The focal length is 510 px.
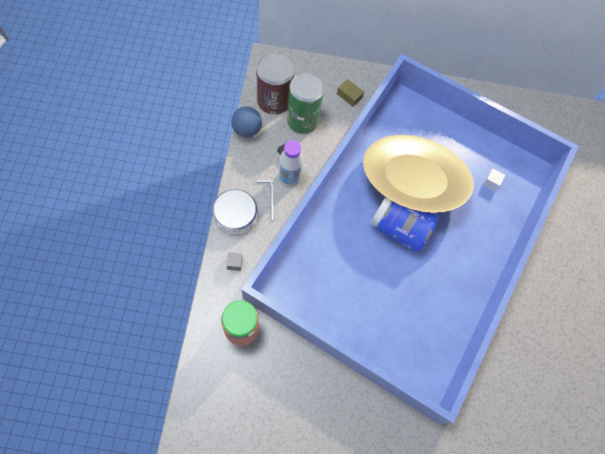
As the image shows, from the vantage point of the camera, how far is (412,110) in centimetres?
110.3

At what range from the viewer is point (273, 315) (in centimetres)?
88.9

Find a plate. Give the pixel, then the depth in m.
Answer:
[418, 173], 0.996 m

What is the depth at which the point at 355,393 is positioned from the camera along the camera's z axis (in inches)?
34.79

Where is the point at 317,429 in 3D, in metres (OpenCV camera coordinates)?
(0.026, 0.339, 0.858)

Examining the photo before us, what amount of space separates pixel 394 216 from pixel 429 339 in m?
0.230

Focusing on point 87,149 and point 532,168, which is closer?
point 532,168

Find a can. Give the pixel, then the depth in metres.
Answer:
(305, 103), 0.958 metres

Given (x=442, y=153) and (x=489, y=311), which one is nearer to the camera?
(x=489, y=311)

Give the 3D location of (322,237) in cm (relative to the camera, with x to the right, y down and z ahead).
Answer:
(3.9, 2.1, 98.0)

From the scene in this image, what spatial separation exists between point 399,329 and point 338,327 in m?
0.111

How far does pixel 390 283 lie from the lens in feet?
3.140

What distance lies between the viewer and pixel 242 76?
1.991m

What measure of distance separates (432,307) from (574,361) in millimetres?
271

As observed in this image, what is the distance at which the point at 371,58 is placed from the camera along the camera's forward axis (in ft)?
4.349

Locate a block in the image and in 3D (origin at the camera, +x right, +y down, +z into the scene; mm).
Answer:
(494, 179), at (384, -95, 1024)

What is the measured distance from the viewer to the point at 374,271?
3.161 feet

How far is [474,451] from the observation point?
0.865 m

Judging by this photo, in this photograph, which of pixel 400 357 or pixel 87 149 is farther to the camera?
pixel 87 149

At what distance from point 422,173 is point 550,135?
0.271 meters
